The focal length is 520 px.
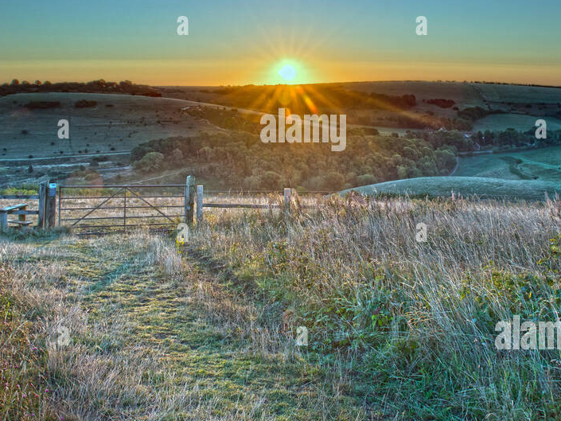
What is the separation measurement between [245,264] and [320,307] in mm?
3431

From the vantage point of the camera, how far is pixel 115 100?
73.5 metres

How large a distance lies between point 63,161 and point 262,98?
34367 mm

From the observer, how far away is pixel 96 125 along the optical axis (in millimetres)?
63343

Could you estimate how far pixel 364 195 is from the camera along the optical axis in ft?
43.3

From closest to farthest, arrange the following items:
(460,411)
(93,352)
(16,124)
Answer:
(460,411) < (93,352) < (16,124)

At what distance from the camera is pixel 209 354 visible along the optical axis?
19.8 feet

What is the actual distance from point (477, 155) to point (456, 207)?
155ft

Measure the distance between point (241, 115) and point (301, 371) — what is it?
2404 inches

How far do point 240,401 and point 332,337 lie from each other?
1749 millimetres

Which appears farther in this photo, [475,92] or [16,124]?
[475,92]

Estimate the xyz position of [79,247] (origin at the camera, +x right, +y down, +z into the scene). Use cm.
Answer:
(-541, 97, 1433)

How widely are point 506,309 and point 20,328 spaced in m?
5.17

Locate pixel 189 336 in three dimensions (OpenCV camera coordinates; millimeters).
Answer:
(-1134, 1569, 6741)

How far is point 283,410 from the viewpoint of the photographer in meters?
4.68

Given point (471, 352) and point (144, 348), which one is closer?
point (471, 352)

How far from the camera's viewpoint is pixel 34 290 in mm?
8518

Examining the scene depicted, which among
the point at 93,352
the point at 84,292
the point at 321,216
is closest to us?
the point at 93,352

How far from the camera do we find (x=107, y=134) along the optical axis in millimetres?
58590

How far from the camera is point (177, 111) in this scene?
68243 mm

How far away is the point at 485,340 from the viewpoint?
17.0ft

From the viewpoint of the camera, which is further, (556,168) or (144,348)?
(556,168)

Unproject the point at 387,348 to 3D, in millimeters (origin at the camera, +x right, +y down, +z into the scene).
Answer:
(1143, 1449, 5583)
